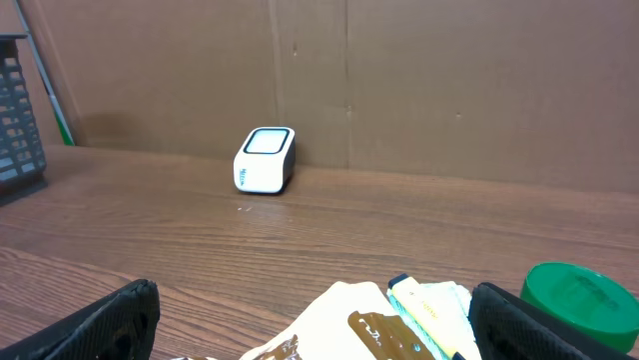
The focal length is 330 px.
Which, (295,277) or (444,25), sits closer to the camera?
(295,277)

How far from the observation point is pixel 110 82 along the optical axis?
0.796 meters

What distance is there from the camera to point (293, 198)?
554 mm

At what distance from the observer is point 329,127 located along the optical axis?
63.7 cm

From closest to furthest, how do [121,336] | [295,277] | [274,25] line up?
[121,336] < [295,277] < [274,25]

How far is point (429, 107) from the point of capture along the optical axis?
556 millimetres

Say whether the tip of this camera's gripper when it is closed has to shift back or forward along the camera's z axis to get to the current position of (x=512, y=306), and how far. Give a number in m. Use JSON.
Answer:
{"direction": "back", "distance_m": 0.019}

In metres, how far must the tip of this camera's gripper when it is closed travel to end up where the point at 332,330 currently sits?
0.183

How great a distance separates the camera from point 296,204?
21.05 inches

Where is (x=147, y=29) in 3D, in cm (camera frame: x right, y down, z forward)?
(-36.7, -32.3, 69.5)

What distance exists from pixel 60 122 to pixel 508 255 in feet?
3.760

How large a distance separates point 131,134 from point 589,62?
95.7cm

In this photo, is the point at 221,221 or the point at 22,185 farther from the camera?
the point at 22,185

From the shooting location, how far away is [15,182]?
1.930 ft

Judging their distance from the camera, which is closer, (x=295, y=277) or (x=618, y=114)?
(x=295, y=277)

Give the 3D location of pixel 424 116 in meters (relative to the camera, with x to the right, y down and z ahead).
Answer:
(0.189, -0.108, 0.565)

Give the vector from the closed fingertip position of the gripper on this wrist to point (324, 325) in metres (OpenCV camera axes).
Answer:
(0.007, 0.085, 0.168)

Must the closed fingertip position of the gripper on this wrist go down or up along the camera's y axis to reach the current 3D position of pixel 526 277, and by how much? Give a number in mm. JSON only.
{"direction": "down", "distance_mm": 41}

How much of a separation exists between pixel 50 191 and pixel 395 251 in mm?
659

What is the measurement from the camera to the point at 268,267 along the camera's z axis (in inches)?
15.56

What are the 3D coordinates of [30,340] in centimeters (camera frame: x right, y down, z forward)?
(-5.4, 3.1, 6.1)

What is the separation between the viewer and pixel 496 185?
56.2 centimetres

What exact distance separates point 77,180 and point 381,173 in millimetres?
630

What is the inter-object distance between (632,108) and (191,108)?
0.793 meters

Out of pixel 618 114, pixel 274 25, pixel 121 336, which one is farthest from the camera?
pixel 274 25

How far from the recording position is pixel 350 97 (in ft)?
1.959

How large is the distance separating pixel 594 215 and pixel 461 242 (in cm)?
21.5
